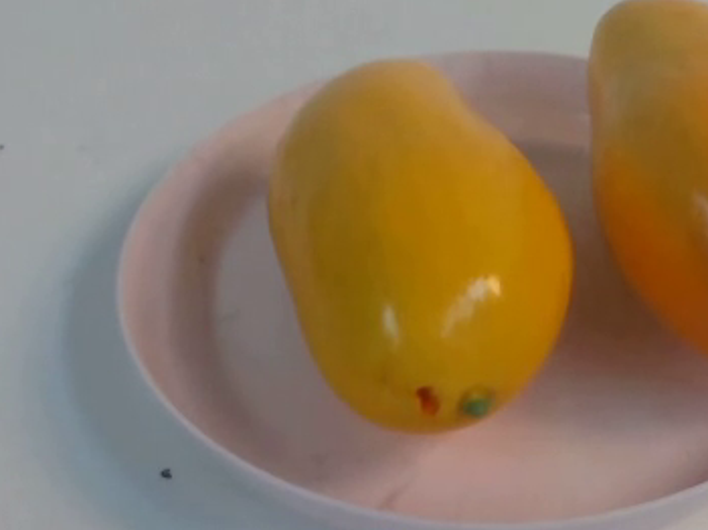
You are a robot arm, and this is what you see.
> Give me the range from the camera to point (419, 144).
(1) 39 cm
(2) 60 cm
(3) 26 cm
(4) 91 cm
3
> Tell me which of point (421, 257) and point (21, 383) is more distant from the lens.
(1) point (21, 383)
(2) point (421, 257)
1
> please estimate depth for point (652, 185)
(1) 16 cm
(2) 27 cm
2
